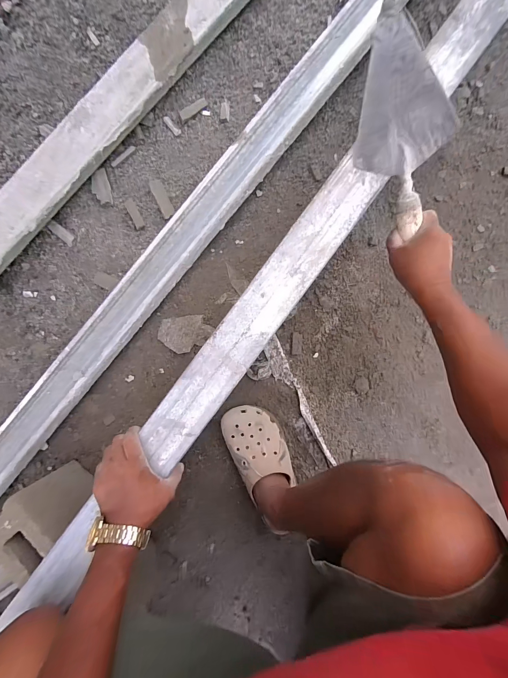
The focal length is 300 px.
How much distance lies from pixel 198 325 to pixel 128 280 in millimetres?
169

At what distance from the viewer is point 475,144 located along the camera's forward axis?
650mm

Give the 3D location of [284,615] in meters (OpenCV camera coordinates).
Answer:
(0.069, 0.615, 0.664)

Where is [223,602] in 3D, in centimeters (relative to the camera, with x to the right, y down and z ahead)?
(-6.9, 59.7, 67.8)

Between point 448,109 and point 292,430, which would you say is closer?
point 448,109

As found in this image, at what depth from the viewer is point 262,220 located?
2.167 feet

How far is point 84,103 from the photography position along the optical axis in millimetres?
568

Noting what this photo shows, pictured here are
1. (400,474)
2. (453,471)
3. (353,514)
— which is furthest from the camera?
(453,471)

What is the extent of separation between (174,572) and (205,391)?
505mm

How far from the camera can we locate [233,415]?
61.7 cm

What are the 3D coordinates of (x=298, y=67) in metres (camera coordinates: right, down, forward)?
(0.091, -0.551, 0.606)

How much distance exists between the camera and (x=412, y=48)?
1.151ft

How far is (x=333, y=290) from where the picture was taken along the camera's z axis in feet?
2.18

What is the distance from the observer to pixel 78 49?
594 millimetres

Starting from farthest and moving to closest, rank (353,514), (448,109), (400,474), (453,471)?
(453,471)
(448,109)
(353,514)
(400,474)

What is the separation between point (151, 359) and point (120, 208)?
1.089 ft

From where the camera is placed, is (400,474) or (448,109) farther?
(448,109)

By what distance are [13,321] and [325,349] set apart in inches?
27.36

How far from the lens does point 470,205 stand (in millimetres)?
647

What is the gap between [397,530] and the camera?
276mm

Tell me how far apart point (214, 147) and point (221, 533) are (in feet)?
2.82

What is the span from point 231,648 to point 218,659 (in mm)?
22

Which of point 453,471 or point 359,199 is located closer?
point 359,199
